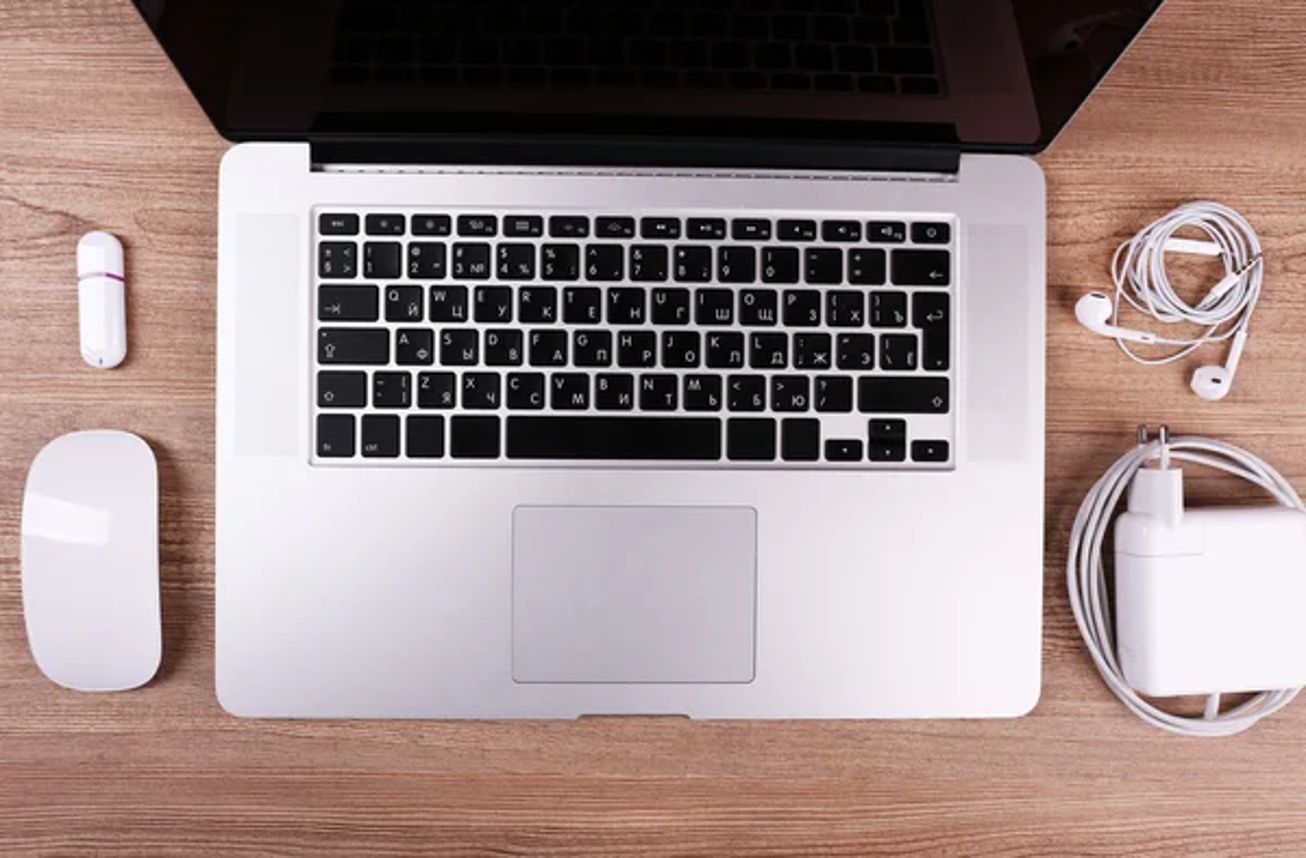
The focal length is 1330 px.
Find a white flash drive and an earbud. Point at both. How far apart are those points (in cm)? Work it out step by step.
White flash drive: pixel (101, 299), depth ≈ 59.0 cm
Earbud: pixel (1102, 316), depth ≈ 59.3 cm
Difference across the image ≈ 44.5 cm
Depth difference = 59.3 - 59.0 = 0.3 cm
Straight-line distance = √(difference across the image² + depth difference²) = √(44.5² + 0.3²) = 44.5 cm
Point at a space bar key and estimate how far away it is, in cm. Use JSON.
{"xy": [614, 438], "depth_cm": 57.9}
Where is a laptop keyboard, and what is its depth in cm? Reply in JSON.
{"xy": [632, 340], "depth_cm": 57.9}
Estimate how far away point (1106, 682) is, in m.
0.606
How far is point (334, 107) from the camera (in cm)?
56.5
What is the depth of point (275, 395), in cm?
57.5
